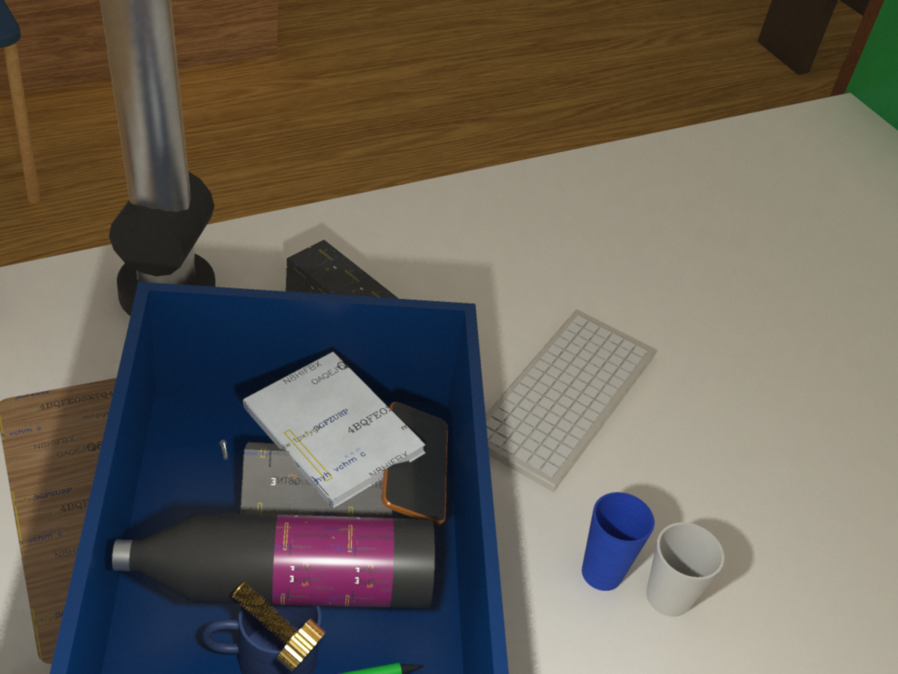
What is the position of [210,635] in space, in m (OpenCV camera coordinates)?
(-0.240, 0.301, 1.142)

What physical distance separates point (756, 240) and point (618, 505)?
0.71 m

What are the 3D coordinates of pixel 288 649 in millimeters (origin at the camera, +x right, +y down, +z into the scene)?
(-149, 289, 1048)

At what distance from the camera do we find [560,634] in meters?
1.26

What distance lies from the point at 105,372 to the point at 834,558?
93.9 cm

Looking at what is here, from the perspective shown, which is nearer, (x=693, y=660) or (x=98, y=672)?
(x=98, y=672)

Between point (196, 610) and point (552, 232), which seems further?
point (552, 232)

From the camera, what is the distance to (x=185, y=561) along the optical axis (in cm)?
108.1

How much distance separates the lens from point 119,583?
1.23 m

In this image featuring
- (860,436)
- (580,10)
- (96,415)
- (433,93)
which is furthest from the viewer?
(580,10)

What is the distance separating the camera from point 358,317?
1364 mm

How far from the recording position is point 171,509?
1306 millimetres

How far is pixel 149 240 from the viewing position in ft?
4.67

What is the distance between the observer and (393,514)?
1342 mm

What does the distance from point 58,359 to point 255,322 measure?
28.6 cm

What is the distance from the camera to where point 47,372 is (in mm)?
1434

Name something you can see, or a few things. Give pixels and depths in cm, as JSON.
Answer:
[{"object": "phone", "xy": [422, 474], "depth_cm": 124.9}, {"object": "cup", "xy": [687, 559], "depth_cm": 130.2}]

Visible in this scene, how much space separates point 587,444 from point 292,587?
495 millimetres
